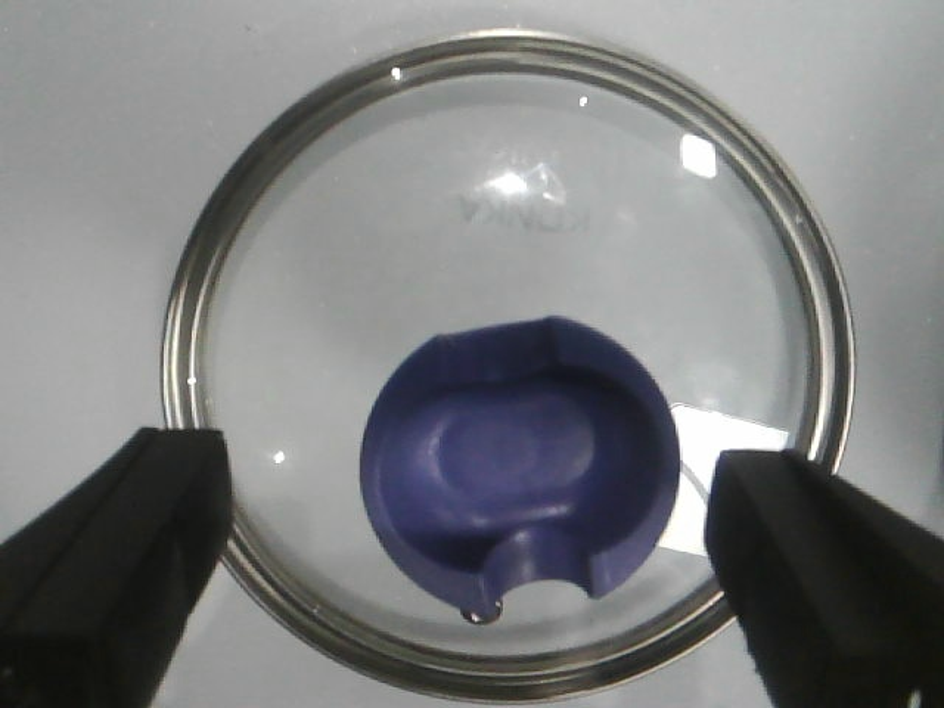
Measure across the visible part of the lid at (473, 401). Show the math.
Physical size ≈ 17.5 cm
Edges: (310, 642), (690, 85)
Size in pixels = √((690 − 310)² + (642 − 85)²) = 674 px
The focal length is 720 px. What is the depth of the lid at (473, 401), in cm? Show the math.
Depth = focal length × physical size ÷ size in pixels = 720 × 17.5 ÷ 674 = 18.7 cm
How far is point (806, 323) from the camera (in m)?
0.19
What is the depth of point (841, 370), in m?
0.18
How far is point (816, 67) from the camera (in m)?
0.18
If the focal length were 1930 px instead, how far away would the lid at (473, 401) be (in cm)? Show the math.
Depth = focal length × physical size ÷ size in pixels = 1930 × 17.5 ÷ 674 = 50.1 cm
